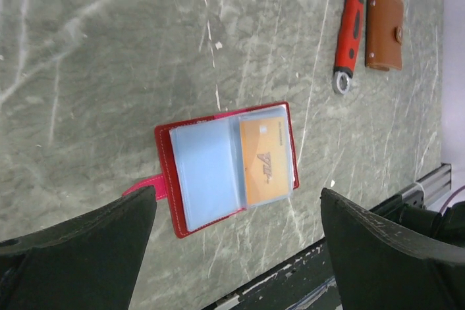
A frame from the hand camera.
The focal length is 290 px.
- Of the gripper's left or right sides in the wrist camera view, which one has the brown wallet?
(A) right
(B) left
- (A) right
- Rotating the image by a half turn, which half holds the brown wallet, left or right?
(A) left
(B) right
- (A) left
